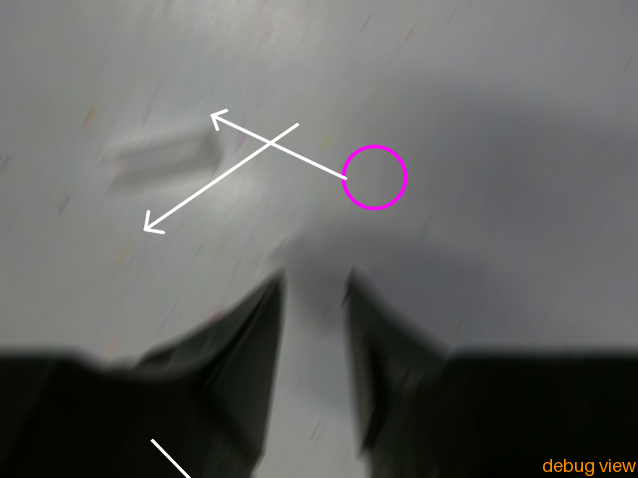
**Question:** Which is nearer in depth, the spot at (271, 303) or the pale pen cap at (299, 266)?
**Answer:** spot at (271, 303)

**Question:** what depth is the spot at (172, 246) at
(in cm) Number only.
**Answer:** 16.2

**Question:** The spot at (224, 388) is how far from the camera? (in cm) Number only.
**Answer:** 7.4

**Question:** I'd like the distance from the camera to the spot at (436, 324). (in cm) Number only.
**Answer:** 16.5

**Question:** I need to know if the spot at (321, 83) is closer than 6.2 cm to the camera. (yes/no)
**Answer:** No.

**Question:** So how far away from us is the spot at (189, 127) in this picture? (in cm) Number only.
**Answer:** 14.4

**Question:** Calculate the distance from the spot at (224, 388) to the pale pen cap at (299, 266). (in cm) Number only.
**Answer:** 8.9

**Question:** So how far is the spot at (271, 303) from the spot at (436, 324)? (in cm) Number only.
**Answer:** 7.6

